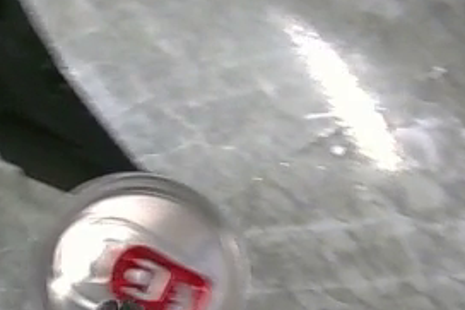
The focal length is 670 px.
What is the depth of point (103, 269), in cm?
16.5
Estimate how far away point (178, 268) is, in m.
0.16
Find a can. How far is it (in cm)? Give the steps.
Location: (139, 237)
Opposite edges: (45, 241), (245, 293)
Apparent size = sqrt((245 - 45)^2 + (293 - 241)^2) = 207 px
Real size ≈ 5.1 cm
Depth = focal length * real size / apparent size = 670 * 5.1 / 207 = 16.5 cm
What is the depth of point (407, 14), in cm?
31.6
